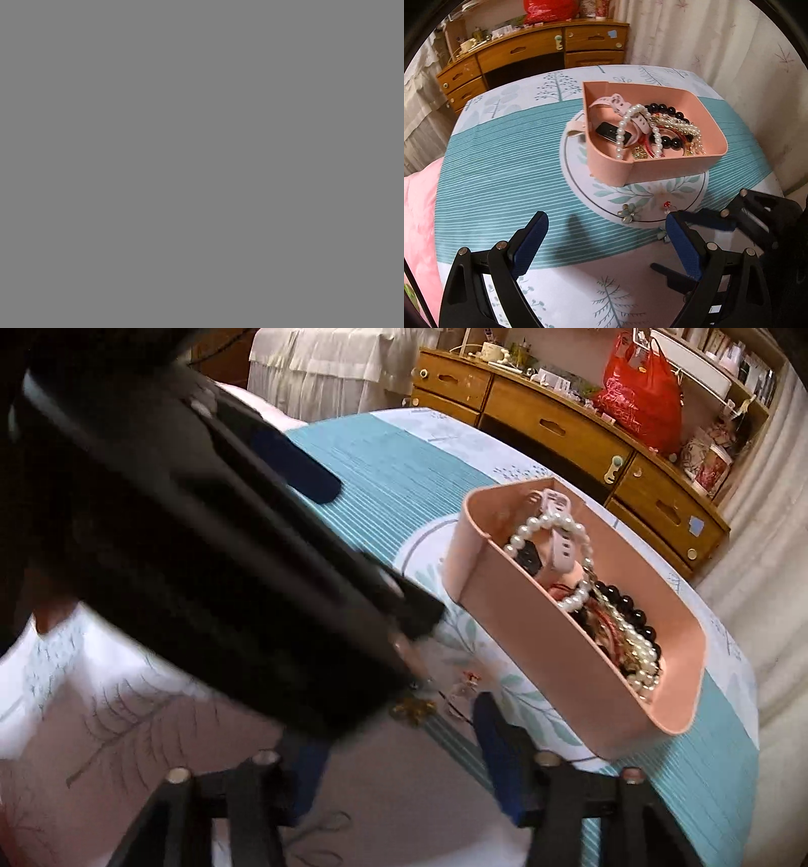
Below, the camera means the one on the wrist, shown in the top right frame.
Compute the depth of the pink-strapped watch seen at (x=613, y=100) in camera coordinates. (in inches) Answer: About 5.7 inches from the camera.
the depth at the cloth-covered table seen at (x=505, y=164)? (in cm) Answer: Depth: 16.8 centimetres.
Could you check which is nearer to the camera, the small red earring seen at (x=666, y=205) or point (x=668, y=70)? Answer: The small red earring seen at (x=666, y=205) is the nearer one.
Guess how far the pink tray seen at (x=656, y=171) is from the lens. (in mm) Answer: Maybe 150 millimetres.
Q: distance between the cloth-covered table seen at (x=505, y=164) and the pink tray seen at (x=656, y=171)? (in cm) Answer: About 17.9 centimetres apart.
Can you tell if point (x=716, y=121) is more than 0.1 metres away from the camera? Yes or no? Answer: yes
